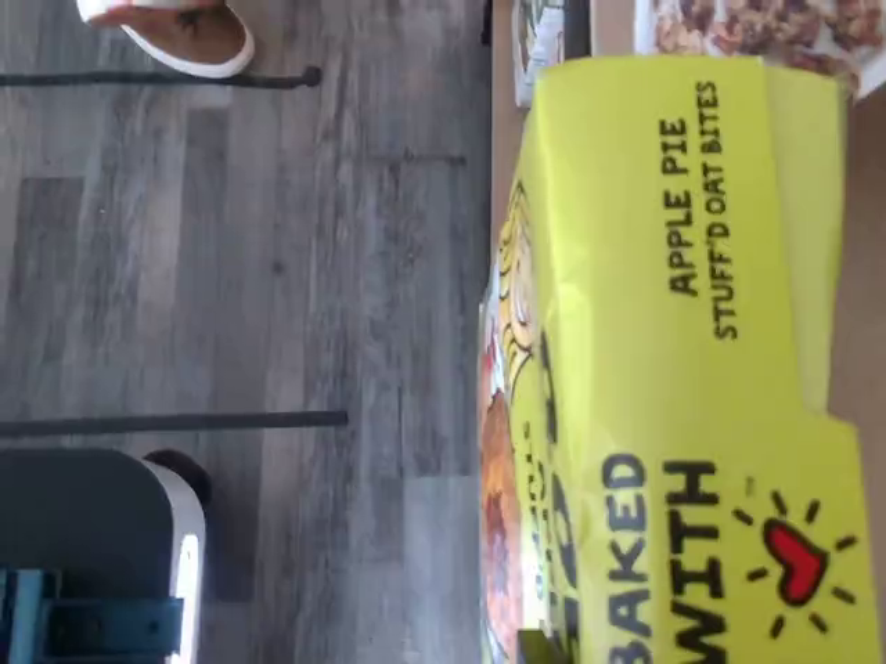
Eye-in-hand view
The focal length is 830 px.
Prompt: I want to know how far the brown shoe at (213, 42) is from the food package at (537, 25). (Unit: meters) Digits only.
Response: 0.469

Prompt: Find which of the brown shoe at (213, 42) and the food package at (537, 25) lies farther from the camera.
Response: brown shoe

